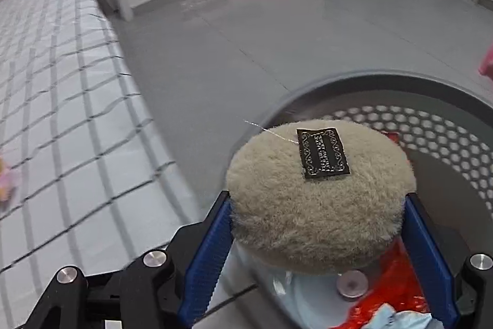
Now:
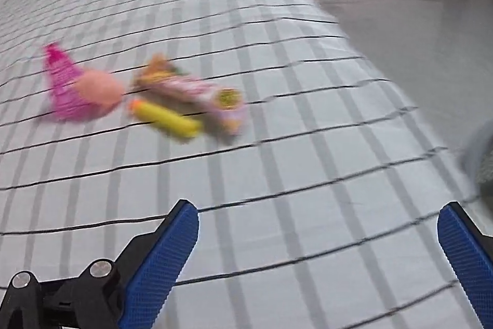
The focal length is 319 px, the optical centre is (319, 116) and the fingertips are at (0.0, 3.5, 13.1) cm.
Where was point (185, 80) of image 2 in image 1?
out of view
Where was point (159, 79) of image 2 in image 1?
out of view
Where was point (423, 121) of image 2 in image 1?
[154, 134]
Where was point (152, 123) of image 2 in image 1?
out of view
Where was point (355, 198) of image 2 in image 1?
[82, 244]
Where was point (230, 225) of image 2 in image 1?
[7, 287]
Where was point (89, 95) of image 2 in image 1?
out of view
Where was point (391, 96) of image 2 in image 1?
[132, 113]
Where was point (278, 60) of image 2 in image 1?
[51, 105]
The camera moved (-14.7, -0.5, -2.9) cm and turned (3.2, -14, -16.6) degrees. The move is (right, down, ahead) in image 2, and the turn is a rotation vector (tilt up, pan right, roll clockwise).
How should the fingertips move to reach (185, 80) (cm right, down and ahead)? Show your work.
Same point in image 1: out of view, so can't triangulate
Estimated depth ≈ 25.1 cm
Right of the camera ≈ -11.3 cm
Down from the camera ≈ -3.0 cm
Offset = (right, down, depth) − fingertips = (-11.3, -3.0, 25.1) − (0.0, 3.5, 13.1) = (-11.3, -6.5, 12.0) cm
If I closed now, would that point be between the fingertips? no
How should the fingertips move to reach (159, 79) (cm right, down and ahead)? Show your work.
Same point in image 1: out of view, so can't triangulate
Estimated depth ≈ 25.5 cm
Right of the camera ≈ -14.0 cm
Down from the camera ≈ -3.3 cm
Offset = (right, down, depth) − fingertips = (-14.0, -3.3, 25.5) − (0.0, 3.5, 13.1) = (-14.0, -6.8, 12.4) cm
If I closed now, would that point be between the fingertips? no
